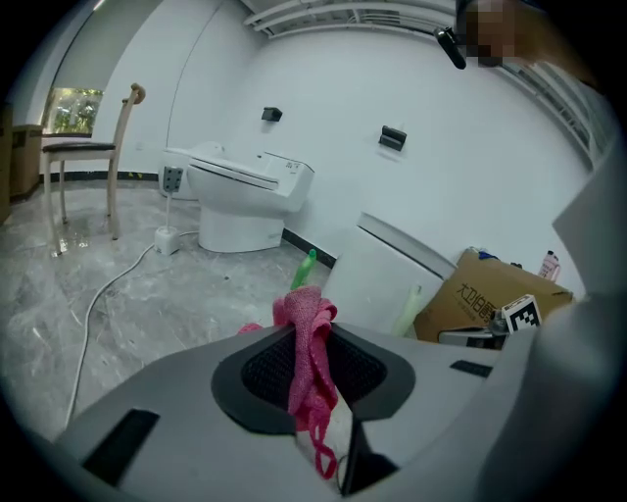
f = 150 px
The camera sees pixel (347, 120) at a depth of 887 mm.
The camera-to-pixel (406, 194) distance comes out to 857 mm.
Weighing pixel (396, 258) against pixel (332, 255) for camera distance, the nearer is pixel (396, 258).
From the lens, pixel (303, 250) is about 1248 mm away.
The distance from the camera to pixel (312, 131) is 1016 mm.
